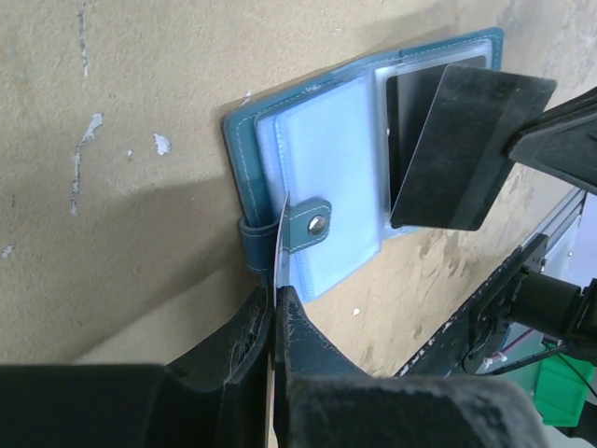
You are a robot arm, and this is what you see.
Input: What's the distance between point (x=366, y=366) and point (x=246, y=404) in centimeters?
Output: 24.1 cm
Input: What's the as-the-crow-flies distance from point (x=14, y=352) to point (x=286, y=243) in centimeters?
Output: 9.9 cm
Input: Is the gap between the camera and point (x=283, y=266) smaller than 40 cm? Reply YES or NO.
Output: YES
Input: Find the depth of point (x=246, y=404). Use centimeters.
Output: 6.0 cm
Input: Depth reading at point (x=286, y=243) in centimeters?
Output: 16.8 cm
